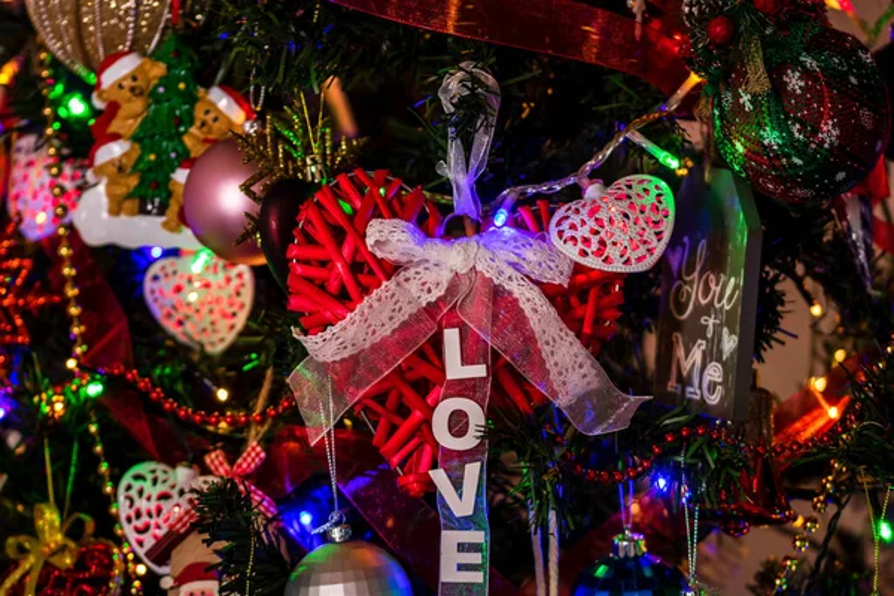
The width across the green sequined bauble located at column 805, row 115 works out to 0.09 meters.
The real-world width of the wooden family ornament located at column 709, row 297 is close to 0.05 meters.
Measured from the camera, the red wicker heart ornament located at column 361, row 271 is 0.91 meters away.
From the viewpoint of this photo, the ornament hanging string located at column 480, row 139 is 0.94 meters away.
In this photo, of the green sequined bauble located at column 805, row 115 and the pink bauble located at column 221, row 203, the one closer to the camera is the green sequined bauble.
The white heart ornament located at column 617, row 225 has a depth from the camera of 0.89 meters.
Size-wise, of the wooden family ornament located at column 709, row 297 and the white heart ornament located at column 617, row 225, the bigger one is the wooden family ornament.
